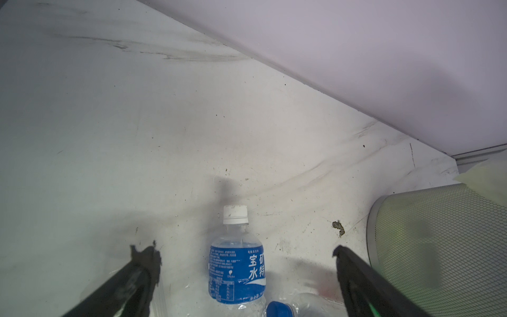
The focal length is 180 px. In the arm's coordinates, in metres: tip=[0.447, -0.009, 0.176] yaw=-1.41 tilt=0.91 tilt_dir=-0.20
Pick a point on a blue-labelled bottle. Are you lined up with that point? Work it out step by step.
Blue-labelled bottle: pixel (237, 272)
Going straight down, the gripper lands at: (200, 240)
Error right in the image ≈ 0.028 m
Error up in the image ≈ -0.026 m
Image right, in the arm's axes = (cos(yaw), sin(yaw)) = (cos(-1.41), sin(-1.41)) = (0.160, -0.987)
Image up, in the arm's axes = (-sin(yaw), cos(yaw)) = (0.987, 0.160)
Move = error right × image right + error up × image up = 0.028 × (0.160, -0.987) + (-0.026) × (0.987, 0.160) = (-0.021, -0.032) m
Target = tip + move = (0.447, -0.009) + (-0.021, -0.032) = (0.426, -0.041) m
Length of the move = √((-0.021)² + (-0.032)²) = 0.038 m
Lined up (within 0.02 m)? 0.038 ≥ 0.02, so no
